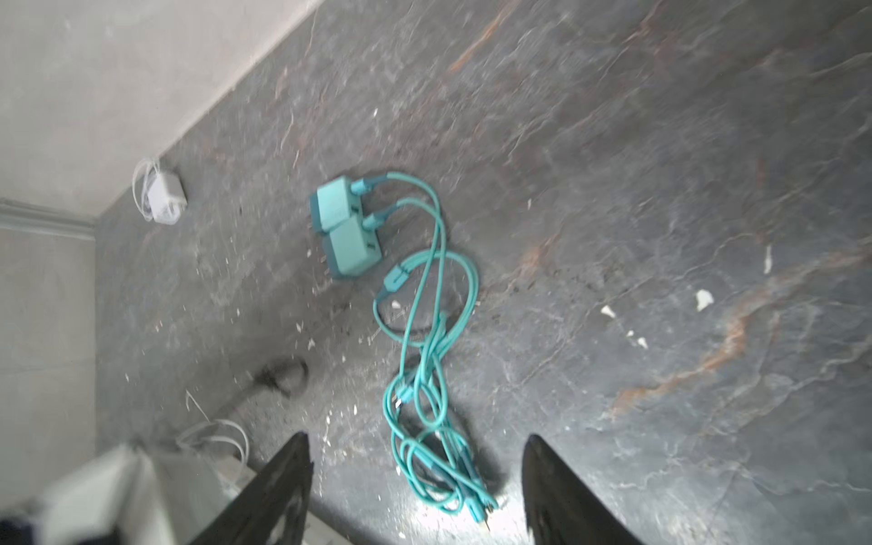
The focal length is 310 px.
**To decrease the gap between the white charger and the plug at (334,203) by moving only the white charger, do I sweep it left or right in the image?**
right

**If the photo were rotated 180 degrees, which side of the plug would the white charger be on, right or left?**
right

